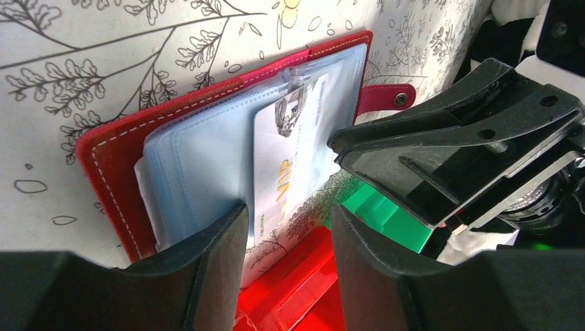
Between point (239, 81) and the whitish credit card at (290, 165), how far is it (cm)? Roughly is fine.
6

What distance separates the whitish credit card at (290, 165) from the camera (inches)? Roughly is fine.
6

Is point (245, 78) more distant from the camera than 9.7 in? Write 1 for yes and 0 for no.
0

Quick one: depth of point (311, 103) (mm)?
143

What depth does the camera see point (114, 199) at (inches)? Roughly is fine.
4

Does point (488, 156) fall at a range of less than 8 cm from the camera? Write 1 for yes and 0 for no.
0

